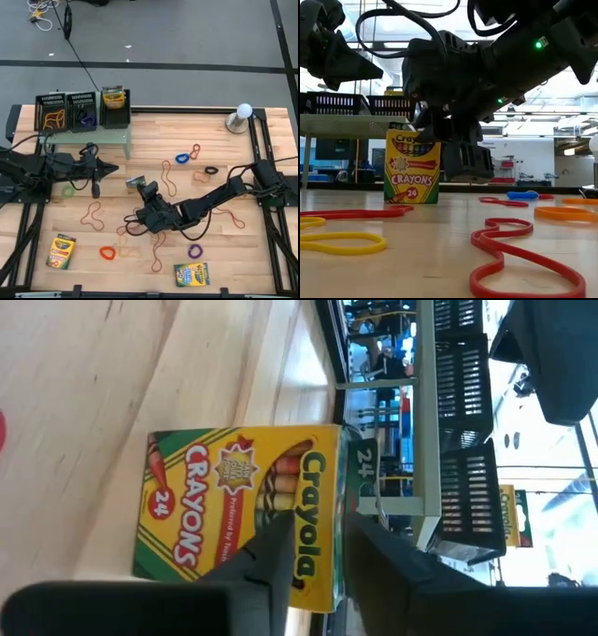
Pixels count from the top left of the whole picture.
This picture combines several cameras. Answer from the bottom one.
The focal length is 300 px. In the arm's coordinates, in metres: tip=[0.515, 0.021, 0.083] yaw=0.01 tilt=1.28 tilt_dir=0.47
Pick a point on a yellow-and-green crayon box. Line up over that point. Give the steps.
Yellow-and-green crayon box: at (242, 515)
Going straight down, the gripper lands at: (127, 514)
Error right in the image ≈ 0.006 m
Error up in the image ≈ 0.001 m
Image right, in the arm's axes = (cos(yaw), sin(yaw)) = (cos(0.01), sin(0.01)) = (1.000, 0.010)
Image up, in the arm's axes = (-sin(yaw), cos(yaw)) = (-0.010, 1.000)
Move = error right × image right + error up × image up = 0.006 × (1.000, 0.010) + 0.001 × (-0.010, 1.000) = (0.006, 0.001) m
New position = tip + move = (0.515, 0.021) + (0.006, 0.001) = (0.521, 0.022) m
Length of the move = √(0.006² + 0.001²) = 0.006 m
Already lined up (within 0.02 m)? 0.006 < 0.02, so yes
